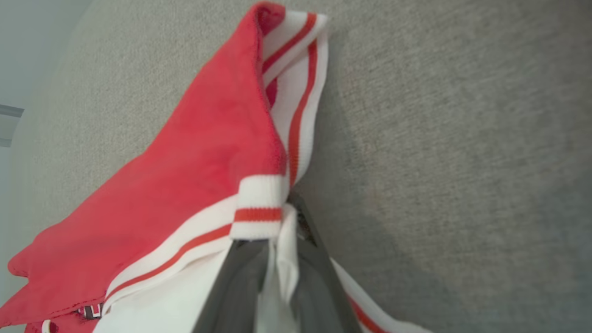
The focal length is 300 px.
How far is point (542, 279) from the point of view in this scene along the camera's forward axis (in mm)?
76

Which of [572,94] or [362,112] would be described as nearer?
[572,94]

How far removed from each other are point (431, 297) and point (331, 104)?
66mm

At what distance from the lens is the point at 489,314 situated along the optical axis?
81mm

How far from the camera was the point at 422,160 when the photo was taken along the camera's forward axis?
90mm

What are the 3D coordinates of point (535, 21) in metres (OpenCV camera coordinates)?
(0.058, -0.035, 0.078)

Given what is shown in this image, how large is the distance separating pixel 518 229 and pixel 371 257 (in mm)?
38

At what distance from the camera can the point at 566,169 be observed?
74 millimetres

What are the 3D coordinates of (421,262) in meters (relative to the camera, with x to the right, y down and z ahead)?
(0.036, 0.028, 0.090)

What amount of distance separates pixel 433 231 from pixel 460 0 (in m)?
0.064

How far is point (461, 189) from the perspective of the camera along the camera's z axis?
3.35 inches

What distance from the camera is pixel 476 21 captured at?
0.084 m

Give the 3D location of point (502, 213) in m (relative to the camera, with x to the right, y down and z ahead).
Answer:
(0.052, 0.012, 0.081)

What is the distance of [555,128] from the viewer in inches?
2.97

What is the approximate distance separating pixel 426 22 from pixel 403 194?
5.0 centimetres

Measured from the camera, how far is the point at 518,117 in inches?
3.12

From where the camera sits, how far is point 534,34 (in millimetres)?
78

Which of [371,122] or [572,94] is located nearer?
[572,94]

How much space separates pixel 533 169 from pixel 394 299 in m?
0.051
